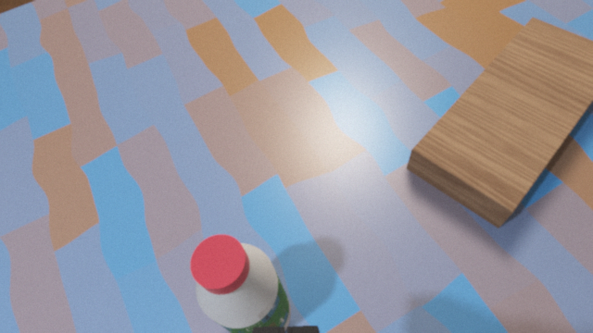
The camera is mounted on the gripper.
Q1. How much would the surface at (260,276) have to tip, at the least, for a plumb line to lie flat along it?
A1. 24°

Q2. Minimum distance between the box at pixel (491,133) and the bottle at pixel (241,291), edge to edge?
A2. 167 mm

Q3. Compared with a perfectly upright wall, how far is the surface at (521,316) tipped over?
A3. 90°

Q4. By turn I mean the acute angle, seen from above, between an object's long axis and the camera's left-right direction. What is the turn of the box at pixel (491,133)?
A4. 47°

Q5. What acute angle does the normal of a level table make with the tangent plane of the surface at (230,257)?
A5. 90°

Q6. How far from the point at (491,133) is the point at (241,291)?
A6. 271 mm

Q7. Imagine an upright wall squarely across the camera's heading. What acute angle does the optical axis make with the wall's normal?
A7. 58°

